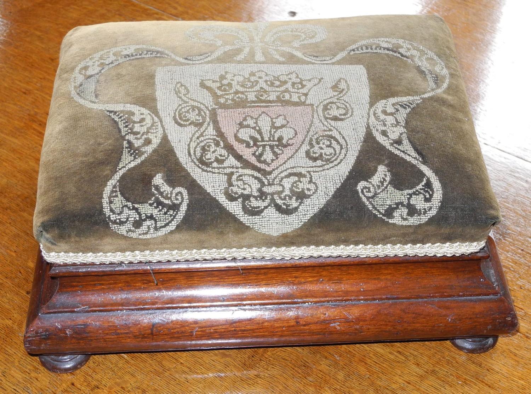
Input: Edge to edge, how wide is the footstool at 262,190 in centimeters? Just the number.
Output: 30
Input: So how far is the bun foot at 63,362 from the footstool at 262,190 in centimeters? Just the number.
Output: 19
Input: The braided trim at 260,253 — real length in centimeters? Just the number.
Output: 28
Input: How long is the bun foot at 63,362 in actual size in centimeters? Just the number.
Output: 3
